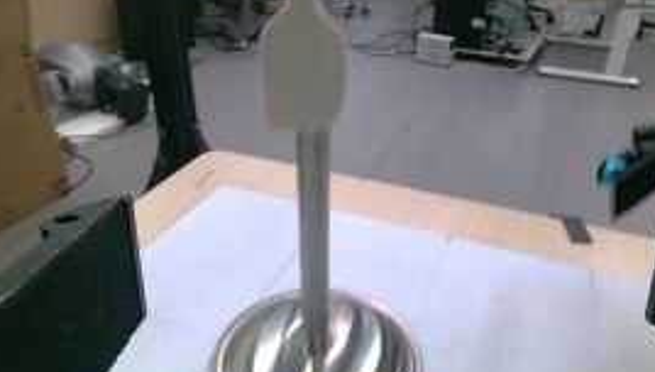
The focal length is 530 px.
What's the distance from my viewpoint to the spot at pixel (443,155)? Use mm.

It's 2123 millimetres away.

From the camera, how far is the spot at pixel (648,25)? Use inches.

I'd estimate 154.5 inches.

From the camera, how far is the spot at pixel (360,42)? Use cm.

356.6 centimetres from the camera.

